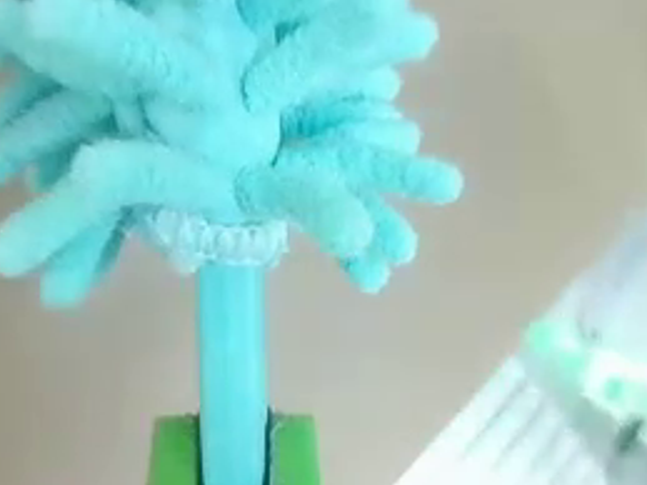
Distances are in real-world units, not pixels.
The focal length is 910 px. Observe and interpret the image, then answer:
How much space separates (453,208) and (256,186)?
0.32 m

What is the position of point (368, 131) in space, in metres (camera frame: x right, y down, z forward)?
(0.007, -0.016, 0.132)

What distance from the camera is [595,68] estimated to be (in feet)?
1.51

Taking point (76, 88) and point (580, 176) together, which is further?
point (580, 176)

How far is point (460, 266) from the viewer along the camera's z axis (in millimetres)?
436

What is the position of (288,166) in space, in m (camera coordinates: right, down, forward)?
(-0.005, -0.010, 0.122)

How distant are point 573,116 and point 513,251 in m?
0.08

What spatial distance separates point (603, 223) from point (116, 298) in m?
0.26

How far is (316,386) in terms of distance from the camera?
1.337 feet

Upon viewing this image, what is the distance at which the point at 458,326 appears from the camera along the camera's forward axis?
439mm

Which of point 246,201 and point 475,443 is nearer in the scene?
point 246,201

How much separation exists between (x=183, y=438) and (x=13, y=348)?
23.0 centimetres

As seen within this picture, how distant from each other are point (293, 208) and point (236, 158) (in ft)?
0.03

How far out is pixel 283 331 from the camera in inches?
15.64

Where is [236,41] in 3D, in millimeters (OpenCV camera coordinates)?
(-11, -26, 116)

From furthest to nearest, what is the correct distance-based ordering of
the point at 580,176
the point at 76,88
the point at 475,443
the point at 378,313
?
the point at 475,443
the point at 580,176
the point at 378,313
the point at 76,88

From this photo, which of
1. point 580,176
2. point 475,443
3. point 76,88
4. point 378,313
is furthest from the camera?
point 475,443

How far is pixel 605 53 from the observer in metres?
0.46

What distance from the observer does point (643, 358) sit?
61.2cm

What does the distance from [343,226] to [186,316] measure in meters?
0.26

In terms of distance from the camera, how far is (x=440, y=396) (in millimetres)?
440

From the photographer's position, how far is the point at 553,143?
0.45m

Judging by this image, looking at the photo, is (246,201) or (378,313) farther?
(378,313)
